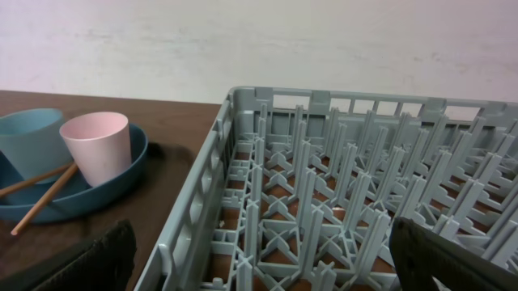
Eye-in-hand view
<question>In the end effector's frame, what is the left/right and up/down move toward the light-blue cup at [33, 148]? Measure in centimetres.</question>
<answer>left by 26.9, down by 6.3</answer>
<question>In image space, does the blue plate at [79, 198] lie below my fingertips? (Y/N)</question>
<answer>N.</answer>
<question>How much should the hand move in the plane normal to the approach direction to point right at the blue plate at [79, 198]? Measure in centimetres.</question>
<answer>left by 19.0, down by 9.8</answer>
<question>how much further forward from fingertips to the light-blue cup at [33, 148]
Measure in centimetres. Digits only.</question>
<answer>20.8</answer>
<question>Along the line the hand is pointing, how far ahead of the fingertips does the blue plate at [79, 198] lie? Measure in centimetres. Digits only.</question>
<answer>15.6</answer>
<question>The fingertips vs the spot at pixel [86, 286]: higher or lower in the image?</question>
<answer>Higher.</answer>
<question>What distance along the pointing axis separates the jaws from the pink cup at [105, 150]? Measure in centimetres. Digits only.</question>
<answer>20.5</answer>
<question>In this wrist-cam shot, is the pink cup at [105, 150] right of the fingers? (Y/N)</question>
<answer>N.</answer>
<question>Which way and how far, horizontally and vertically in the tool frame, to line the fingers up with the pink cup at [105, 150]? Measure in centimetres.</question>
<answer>left by 18.0, down by 6.4</answer>
